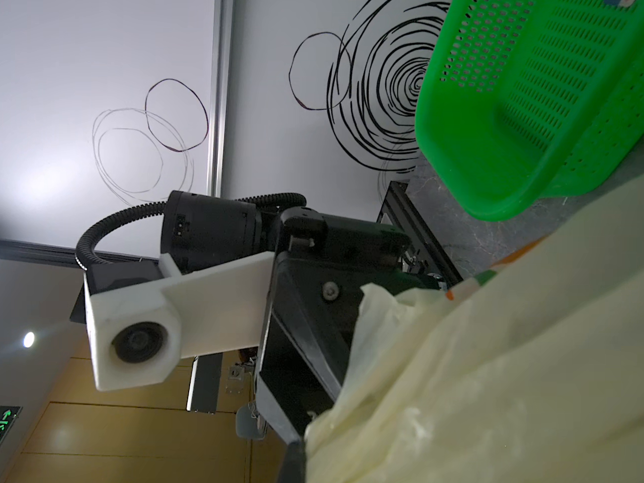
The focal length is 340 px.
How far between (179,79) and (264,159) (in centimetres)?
20.2

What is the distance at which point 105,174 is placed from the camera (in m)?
0.681

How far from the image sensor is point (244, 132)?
0.673 m

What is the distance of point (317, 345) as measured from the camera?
4.50 inches

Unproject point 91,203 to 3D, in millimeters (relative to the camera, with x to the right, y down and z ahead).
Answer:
(-499, -75, 708)

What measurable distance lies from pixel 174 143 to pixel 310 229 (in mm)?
610

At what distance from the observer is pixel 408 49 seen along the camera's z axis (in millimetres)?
634

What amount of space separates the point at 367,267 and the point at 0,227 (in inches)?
36.07

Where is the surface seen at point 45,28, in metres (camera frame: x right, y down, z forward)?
(-0.457, -0.326, 0.552)

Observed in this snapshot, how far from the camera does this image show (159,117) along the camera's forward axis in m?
0.637

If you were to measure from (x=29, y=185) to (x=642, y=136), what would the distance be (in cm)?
94.7

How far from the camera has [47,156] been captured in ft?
2.135

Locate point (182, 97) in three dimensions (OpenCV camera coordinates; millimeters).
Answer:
(-258, -247, 624)

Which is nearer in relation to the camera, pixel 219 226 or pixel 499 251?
pixel 219 226

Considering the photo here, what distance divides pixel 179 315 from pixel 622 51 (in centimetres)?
28.4

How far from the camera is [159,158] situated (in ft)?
2.216

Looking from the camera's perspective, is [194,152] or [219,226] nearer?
[219,226]

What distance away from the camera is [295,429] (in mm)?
127

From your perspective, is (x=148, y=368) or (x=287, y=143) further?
(x=287, y=143)

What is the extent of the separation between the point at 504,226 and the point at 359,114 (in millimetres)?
372

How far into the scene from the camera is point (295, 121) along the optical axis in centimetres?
67.5

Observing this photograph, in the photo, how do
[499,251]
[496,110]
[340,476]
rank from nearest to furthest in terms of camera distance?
[340,476]
[499,251]
[496,110]

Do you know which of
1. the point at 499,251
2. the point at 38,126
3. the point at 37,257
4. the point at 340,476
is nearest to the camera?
the point at 340,476
